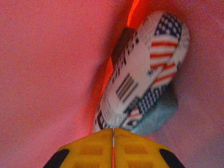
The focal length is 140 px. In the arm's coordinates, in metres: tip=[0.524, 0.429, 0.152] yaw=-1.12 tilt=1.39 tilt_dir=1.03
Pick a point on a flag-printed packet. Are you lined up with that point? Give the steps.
Flag-printed packet: at (140, 77)
Going straight down, the gripper lands at: (195, 138)
Gap right in the picture: about 0.012 m, ignoring height (the point only appears left of the landing spot because of the viewpoint)
Gap up in the picture: about 0.042 m
Picture right, in the arm's axes = (cos(yaw), sin(yaw)) = (cos(-1.12), sin(-1.12)) = (0.436, -0.900)
Picture up, in the arm's axes = (-sin(yaw), cos(yaw)) = (0.900, 0.436)
Move = gap right * picture right + gap up * picture up = 0.012 * (0.436, -0.900) + 0.042 * (0.900, 0.436) = (0.043, 0.008) m
Target = tip + move = (0.524, 0.429) + (0.043, 0.008) = (0.567, 0.437) m
Length of the move = sqrt(0.043^2 + 0.008^2) = 0.044 m
Lined up (within 0.02 m)? 0.044 >= 0.02, so no
